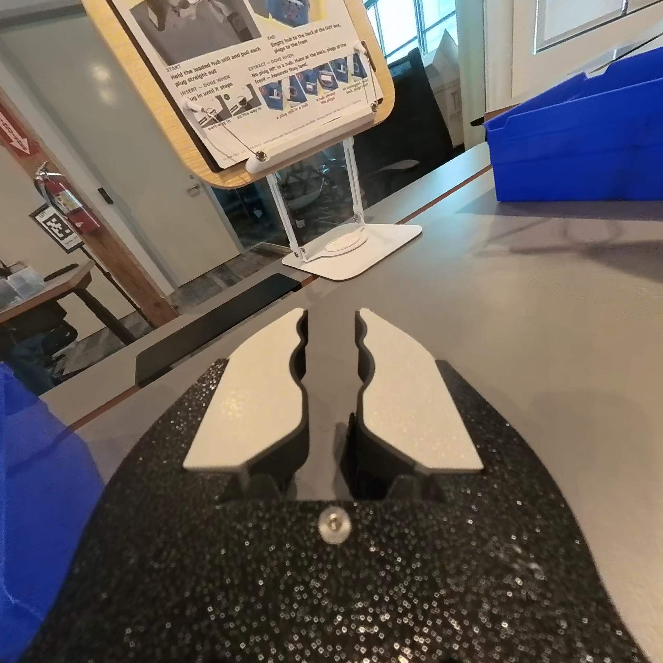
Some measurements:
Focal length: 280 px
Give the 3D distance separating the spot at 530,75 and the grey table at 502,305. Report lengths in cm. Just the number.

460.8

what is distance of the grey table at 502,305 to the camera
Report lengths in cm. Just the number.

23.7

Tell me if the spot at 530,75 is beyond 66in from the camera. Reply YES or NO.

YES

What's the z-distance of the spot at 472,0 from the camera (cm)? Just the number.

297.4

